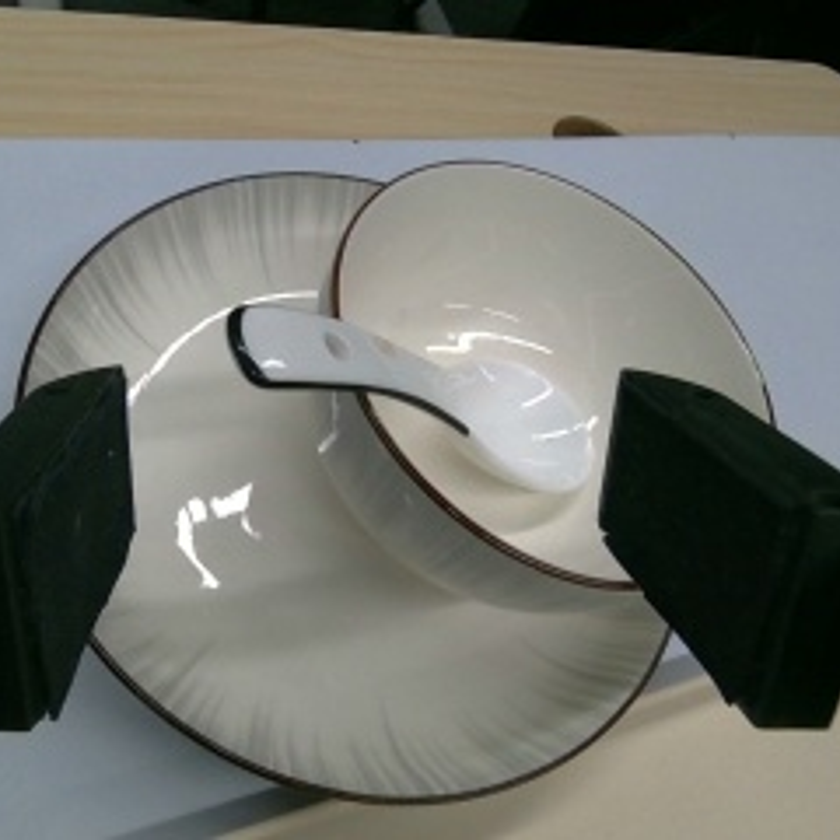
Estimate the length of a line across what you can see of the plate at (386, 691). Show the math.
True span ~ 16.8 cm
Edge pixels: (113, 231), (482, 793)
Apparent span = sqrt((482 - 113)**2 + (793 - 231)**2) = 672 px
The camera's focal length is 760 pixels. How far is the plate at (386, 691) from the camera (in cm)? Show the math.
Depth = focal length * true span / apparent span = 760 * 16.8 / 672 = 19.0 cm
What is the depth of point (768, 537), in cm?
7.5
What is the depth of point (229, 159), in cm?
28.1
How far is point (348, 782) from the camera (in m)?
0.157
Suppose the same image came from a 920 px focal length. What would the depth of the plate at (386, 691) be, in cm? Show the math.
Depth = focal length * true span / apparent span = 920 * 16.8 / 672 = 23.0 cm
